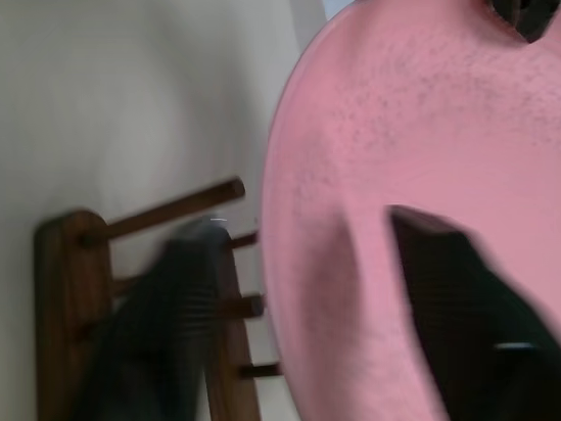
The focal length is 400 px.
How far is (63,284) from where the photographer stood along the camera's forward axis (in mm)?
153

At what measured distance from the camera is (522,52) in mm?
169

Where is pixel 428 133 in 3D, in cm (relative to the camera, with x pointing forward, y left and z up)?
(15.2, -5.5, 2.9)

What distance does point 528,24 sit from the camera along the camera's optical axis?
0.509 feet

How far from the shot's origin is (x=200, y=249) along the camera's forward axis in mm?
81

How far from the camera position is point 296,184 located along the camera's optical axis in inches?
4.61

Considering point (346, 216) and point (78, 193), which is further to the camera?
point (78, 193)

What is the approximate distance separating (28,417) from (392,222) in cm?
14.6

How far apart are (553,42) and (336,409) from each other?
169mm

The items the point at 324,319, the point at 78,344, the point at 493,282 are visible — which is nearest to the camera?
the point at 493,282

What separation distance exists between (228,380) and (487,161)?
172 millimetres

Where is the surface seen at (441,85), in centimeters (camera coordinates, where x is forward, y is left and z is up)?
(15.8, -6.3, 4.9)

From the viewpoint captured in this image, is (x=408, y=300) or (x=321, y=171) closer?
(x=408, y=300)

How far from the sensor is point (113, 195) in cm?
20.2

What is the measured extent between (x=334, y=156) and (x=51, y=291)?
120mm

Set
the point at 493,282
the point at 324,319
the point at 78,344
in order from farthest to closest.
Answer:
the point at 78,344
the point at 324,319
the point at 493,282

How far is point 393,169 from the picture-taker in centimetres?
14.2

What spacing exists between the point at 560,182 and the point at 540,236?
0.088 ft

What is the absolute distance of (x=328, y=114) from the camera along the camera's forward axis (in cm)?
13.2

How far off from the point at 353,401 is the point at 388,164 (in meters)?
0.077

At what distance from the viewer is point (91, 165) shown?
0.195m

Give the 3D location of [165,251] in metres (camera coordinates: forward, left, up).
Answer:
(0.080, 0.023, -0.008)
